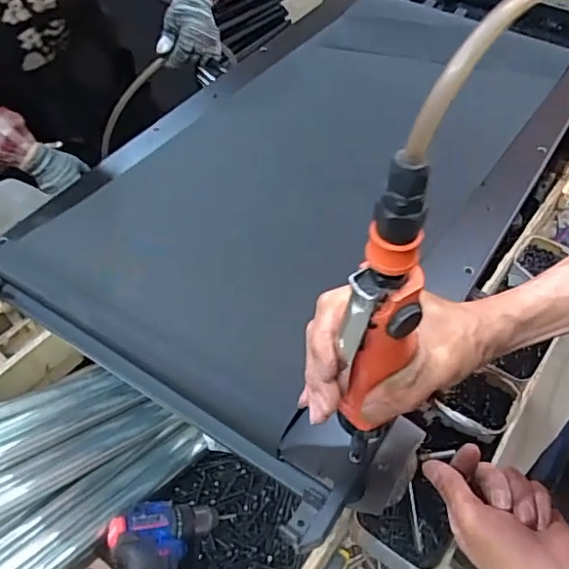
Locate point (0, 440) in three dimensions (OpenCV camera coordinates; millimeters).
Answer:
(-385, 215, 775)

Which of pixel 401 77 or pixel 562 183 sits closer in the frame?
pixel 401 77

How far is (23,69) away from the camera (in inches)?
36.39

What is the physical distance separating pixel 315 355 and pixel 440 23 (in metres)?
0.84

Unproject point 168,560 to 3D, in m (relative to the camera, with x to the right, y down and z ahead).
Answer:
(-0.144, 0.349, 0.697)

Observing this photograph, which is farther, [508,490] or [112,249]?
[112,249]

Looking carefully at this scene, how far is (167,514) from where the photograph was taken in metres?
0.72

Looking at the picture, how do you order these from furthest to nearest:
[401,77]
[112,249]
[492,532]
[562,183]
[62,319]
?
1. [562,183]
2. [401,77]
3. [112,249]
4. [62,319]
5. [492,532]

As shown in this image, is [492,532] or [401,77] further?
[401,77]

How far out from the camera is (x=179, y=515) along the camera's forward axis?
730 millimetres

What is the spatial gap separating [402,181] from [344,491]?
0.32 meters

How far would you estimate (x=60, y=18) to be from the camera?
885 millimetres

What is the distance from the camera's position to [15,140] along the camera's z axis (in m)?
0.94

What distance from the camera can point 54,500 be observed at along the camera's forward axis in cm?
74.7

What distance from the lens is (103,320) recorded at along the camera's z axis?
0.59 metres

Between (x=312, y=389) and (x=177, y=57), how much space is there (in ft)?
2.28

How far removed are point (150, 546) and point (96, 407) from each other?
0.22 m

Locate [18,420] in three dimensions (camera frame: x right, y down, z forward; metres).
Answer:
(-0.374, 0.194, 0.801)

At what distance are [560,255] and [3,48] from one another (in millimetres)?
1004

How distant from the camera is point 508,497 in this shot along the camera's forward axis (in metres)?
0.41

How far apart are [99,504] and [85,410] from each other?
0.437 ft

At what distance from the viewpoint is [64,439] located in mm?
785

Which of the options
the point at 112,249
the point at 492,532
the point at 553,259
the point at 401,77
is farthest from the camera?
the point at 553,259
